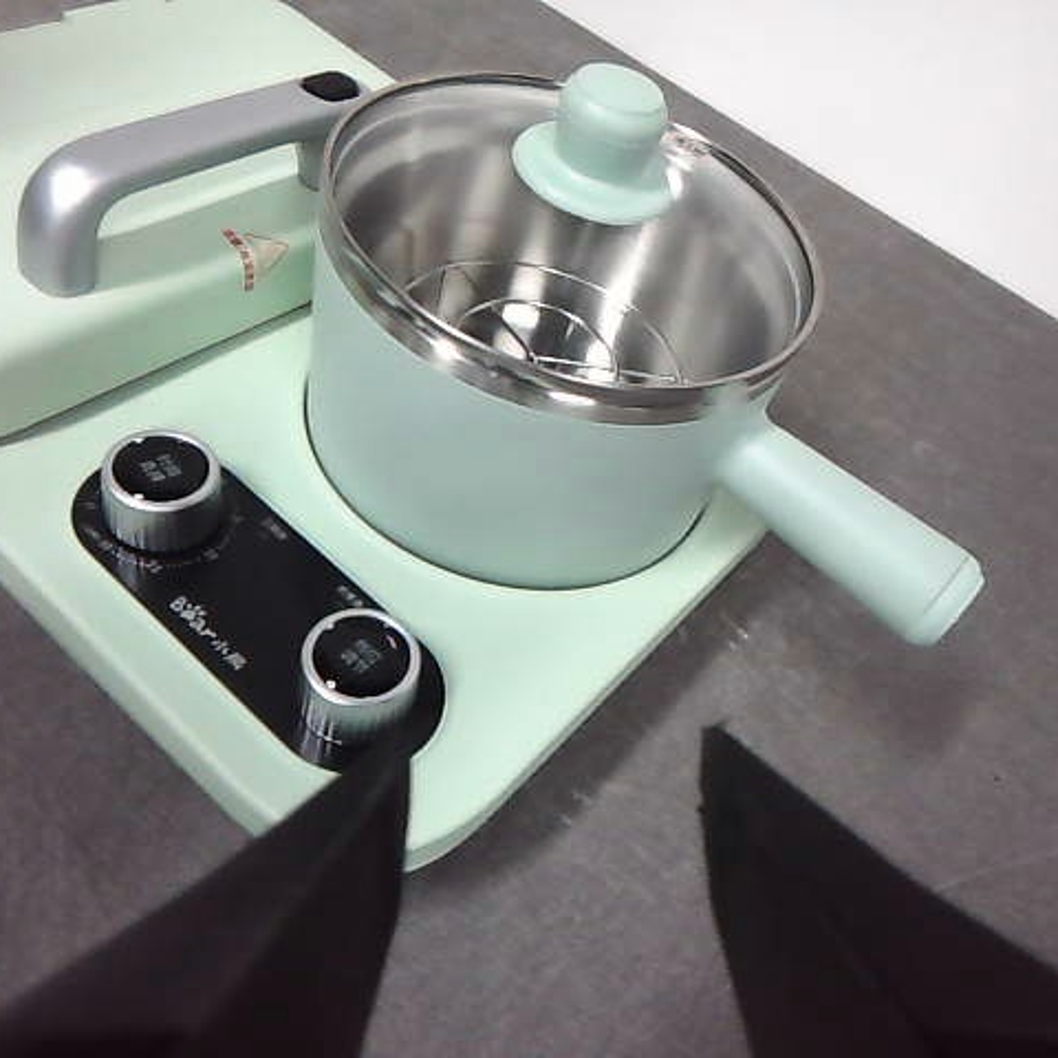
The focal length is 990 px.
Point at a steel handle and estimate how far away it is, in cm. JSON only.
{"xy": [162, 148], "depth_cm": 30.6}
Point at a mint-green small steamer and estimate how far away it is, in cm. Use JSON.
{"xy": [538, 452], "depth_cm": 27.6}
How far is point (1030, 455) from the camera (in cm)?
53.5
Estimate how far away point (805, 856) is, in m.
0.088
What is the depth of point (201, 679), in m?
0.277
